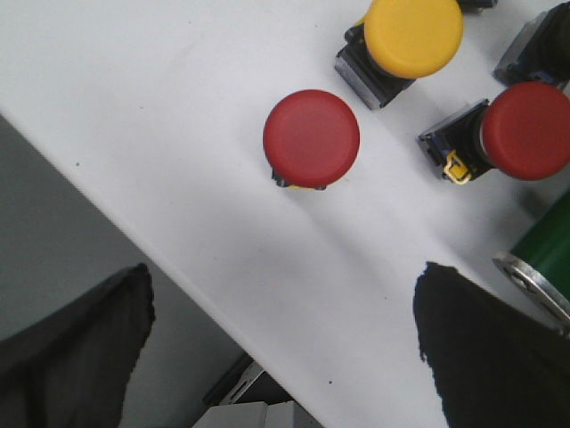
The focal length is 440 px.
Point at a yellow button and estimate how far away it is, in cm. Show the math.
Pixel: (412, 36)
Opposite edges: (365, 39), (460, 39)
Apparent size = 460 − 365 = 95 px
Physical size ≈ 3.6 cm
Distance = focal length × physical size / apparent size = 440 × 3.6 / 95 = 16.7 cm
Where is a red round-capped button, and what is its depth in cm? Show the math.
Pixel: (312, 134)
Opposite edges: (311, 90), (311, 187)
Apparent size = 187 − 90 = 97 px
Physical size ≈ 3.8 cm
Distance = focal length × physical size / apparent size = 440 × 3.8 / 97 = 17.2 cm
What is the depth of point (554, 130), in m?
0.17
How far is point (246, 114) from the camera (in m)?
0.24
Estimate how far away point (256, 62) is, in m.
0.24
